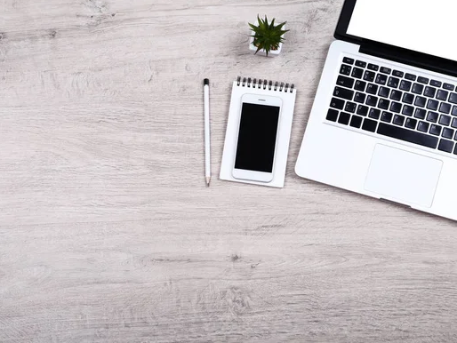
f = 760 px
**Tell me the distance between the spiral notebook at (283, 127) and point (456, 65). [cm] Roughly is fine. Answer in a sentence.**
They're about 27 cm apart.

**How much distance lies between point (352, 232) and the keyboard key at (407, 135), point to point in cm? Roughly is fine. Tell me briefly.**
Approximately 17 cm.

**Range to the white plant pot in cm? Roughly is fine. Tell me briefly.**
Maybe 118 cm.

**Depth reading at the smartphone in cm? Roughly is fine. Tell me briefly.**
Around 116 cm.

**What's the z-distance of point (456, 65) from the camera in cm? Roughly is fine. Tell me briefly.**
About 113 cm from the camera.

